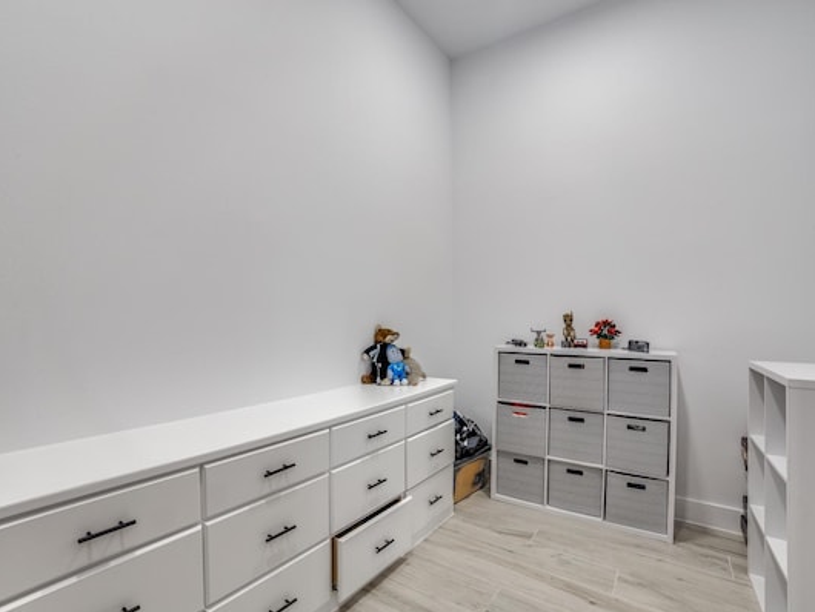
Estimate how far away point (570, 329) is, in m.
2.689
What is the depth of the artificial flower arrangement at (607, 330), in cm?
258.6
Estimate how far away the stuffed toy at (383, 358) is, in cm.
250.0
